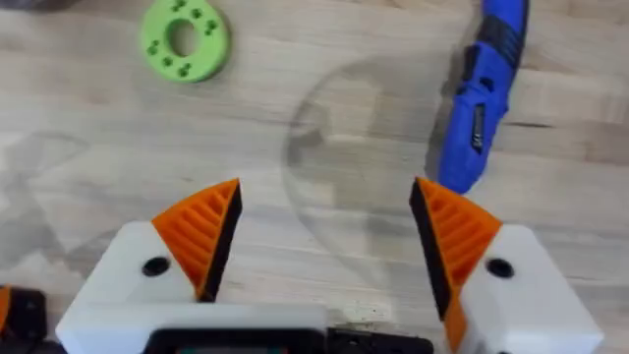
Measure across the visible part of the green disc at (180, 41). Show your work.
Actual span ≈ 9.0 cm
Edges: (141, 41), (228, 41)
Span in pixels = 228 − 141 = 87 px
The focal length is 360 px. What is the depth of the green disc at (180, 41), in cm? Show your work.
Distance = focal length × actual span ÷ span in pixels = 360 × 9.0 ÷ 87 = 37.2 cm
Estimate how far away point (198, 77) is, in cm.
37.4
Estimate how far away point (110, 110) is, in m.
0.407
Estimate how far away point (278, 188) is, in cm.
41.6
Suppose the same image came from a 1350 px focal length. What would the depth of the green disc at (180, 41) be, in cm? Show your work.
Distance = focal length × actual span ÷ span in pixels = 1350 × 9.0 ÷ 87 = 139.7 cm
